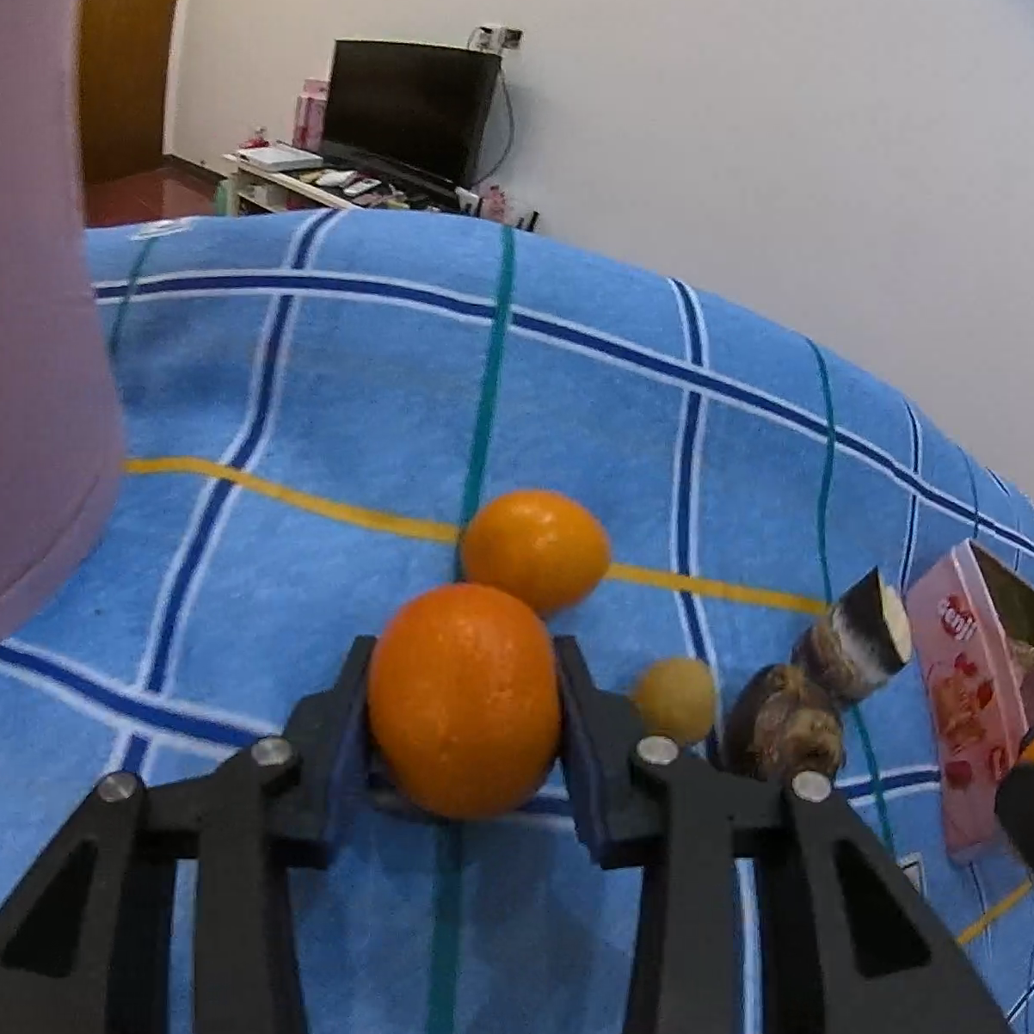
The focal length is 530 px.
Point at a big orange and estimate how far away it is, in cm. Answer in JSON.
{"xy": [461, 671], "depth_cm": 8.7}
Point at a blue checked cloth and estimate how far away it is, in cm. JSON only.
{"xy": [304, 353], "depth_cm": 17.0}
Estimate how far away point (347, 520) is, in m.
0.156
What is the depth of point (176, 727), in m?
0.104
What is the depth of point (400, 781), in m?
0.089
